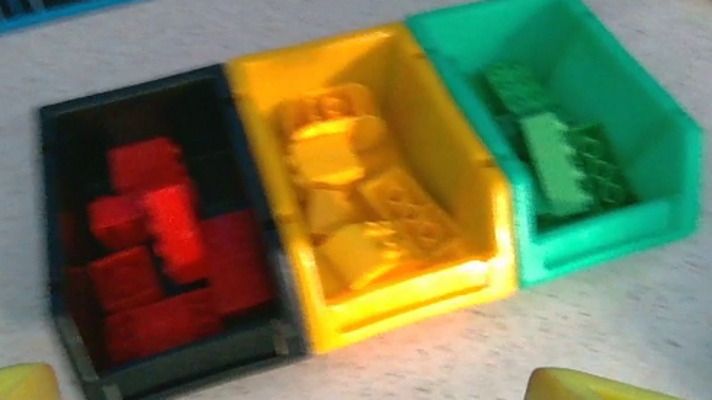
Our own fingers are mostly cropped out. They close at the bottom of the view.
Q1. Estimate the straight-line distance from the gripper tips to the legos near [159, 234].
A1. 24.2 centimeters.

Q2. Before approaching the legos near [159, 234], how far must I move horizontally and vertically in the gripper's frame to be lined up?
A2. Left 7.5 centimeters; down 9.8 centimeters.

